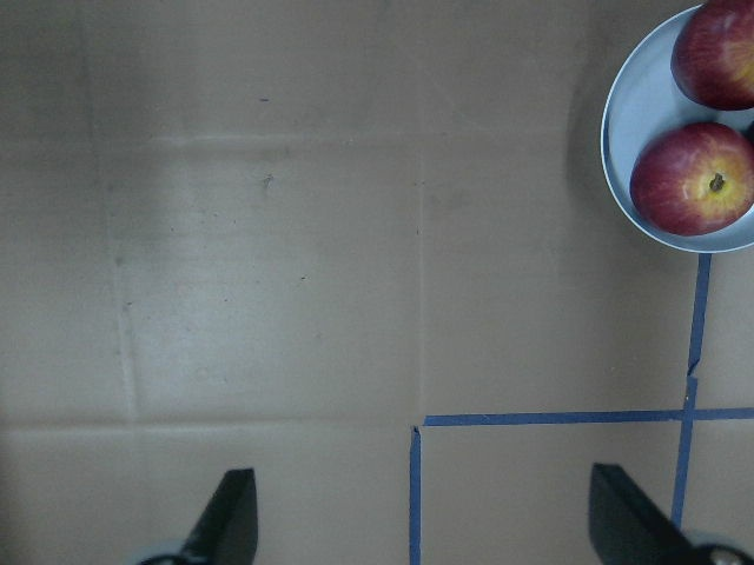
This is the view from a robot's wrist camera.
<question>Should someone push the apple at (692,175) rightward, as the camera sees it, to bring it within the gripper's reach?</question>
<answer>No</answer>
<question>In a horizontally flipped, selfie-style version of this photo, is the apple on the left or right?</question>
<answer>Left</answer>
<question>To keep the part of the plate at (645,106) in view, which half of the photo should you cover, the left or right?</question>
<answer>Left</answer>
